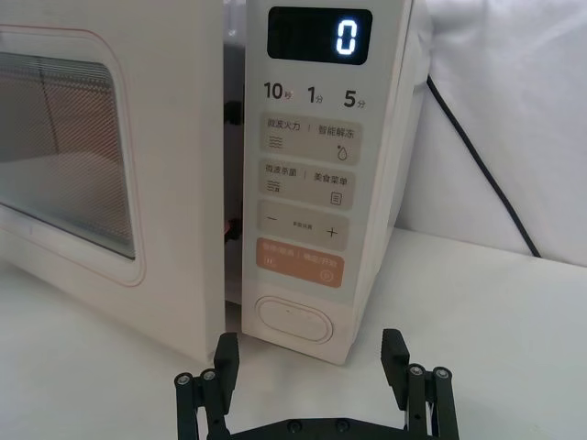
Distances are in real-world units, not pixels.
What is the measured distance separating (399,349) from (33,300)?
32.0cm

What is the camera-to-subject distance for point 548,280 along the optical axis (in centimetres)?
40.6

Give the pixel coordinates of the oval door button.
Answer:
(293, 322)

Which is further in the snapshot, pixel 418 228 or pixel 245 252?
pixel 418 228

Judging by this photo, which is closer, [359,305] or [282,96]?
[282,96]

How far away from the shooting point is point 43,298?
0.320m

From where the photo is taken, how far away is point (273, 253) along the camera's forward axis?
9.27 inches

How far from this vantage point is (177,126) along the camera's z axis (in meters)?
0.171

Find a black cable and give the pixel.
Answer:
[481, 166]

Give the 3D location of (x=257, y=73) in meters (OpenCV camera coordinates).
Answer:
(-0.021, -0.082, 0.195)

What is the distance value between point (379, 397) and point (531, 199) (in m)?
0.330

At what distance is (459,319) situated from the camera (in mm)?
334

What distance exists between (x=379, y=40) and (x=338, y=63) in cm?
2.1

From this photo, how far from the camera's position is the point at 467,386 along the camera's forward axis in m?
0.262

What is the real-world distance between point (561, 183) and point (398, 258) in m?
0.204

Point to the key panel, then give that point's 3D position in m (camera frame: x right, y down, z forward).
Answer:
(304, 183), at (0.005, -0.024, 0.209)

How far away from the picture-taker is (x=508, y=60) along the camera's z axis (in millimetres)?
387

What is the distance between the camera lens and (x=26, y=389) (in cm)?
23.4

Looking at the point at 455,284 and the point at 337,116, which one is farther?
the point at 455,284

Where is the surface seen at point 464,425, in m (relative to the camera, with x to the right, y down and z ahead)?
(0.109, 0.130, 0.232)
